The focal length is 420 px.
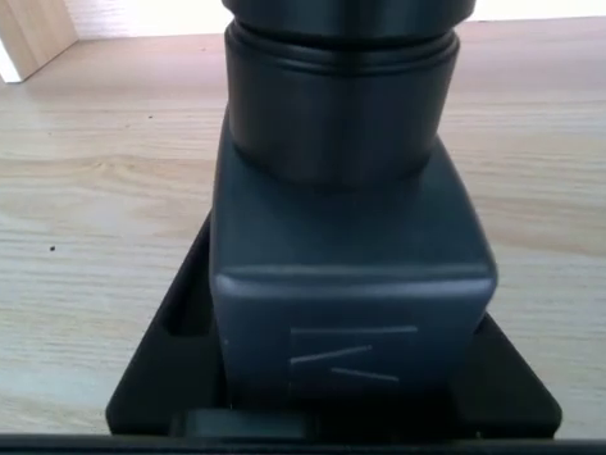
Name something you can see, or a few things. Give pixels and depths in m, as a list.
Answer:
- bottle (351,264): 0.058 m

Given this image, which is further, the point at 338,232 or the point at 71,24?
the point at 71,24

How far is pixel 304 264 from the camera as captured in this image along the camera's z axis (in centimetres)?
5.7

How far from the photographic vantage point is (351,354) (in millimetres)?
65

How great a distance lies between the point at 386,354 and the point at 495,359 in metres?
0.026

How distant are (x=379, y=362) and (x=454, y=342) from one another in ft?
0.038

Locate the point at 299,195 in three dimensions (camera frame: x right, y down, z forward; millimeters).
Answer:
(-1, -5, 65)

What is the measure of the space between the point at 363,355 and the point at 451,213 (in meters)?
0.026

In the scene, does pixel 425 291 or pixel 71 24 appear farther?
pixel 71 24

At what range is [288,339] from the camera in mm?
62

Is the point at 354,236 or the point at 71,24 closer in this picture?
the point at 354,236

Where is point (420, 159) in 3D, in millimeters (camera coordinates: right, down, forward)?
(19, -11, 69)

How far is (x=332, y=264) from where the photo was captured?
58 mm

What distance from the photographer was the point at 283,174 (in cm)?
6.6

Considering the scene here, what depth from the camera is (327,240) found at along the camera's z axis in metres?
0.060

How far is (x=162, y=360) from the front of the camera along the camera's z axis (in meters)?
0.071

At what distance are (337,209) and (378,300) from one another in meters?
0.015

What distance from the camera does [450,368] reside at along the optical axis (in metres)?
0.069
